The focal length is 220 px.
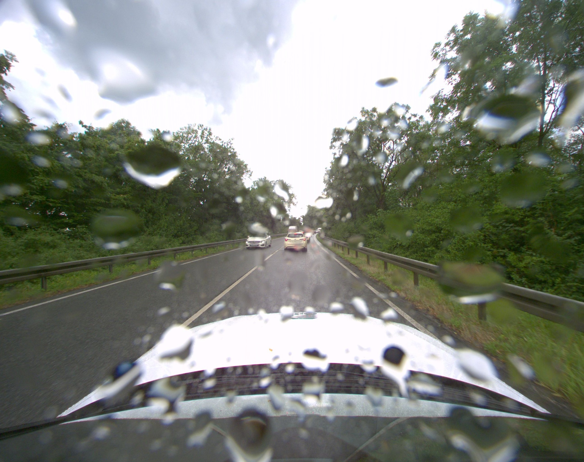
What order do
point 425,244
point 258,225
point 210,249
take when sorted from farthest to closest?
1. point 258,225
2. point 210,249
3. point 425,244

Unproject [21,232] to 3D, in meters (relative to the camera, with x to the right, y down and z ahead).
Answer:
(-10.60, 0.10, 8.42)

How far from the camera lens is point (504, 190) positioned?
628cm

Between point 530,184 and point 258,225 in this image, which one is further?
point 258,225

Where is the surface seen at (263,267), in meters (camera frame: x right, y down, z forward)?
(-1.34, 1.56, 9.15)

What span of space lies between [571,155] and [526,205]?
5.60 meters

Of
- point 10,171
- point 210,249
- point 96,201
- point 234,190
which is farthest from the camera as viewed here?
point 234,190

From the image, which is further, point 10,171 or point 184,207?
point 184,207

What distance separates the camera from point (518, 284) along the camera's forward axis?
241 inches

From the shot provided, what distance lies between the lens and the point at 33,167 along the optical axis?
308 inches

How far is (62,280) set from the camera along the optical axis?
22.9ft

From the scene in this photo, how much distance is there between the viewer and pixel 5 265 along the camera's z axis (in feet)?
19.7

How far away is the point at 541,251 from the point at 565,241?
1.69 ft

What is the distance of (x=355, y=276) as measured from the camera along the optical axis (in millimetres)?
7208

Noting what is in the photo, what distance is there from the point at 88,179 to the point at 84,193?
101cm

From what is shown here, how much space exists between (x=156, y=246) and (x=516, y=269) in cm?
1558

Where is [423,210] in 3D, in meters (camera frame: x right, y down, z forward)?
(6.05, -0.90, 10.39)

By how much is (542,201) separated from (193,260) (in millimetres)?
13802

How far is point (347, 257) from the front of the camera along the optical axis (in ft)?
37.8

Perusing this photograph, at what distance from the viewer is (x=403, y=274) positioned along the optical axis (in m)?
7.30

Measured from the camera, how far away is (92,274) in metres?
8.10

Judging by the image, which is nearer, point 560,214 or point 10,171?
point 560,214

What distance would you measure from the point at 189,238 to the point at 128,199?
23.1ft
